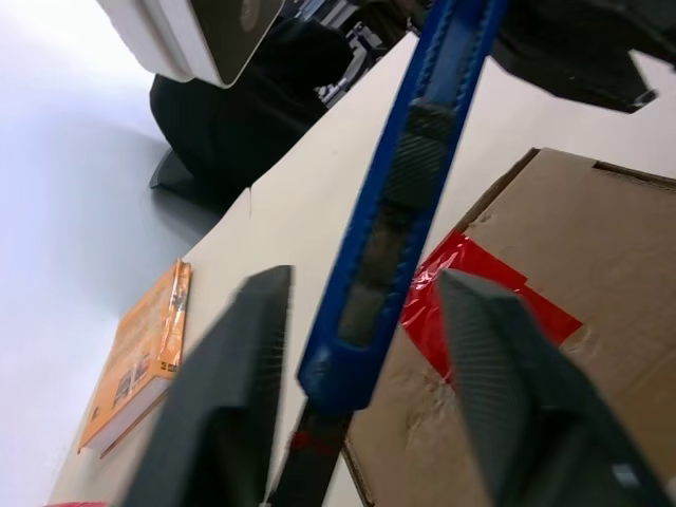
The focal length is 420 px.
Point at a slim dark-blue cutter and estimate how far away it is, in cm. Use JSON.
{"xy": [393, 200], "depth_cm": 9.0}
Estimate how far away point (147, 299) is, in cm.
68.1
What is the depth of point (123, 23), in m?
0.10
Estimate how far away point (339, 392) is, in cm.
8.1
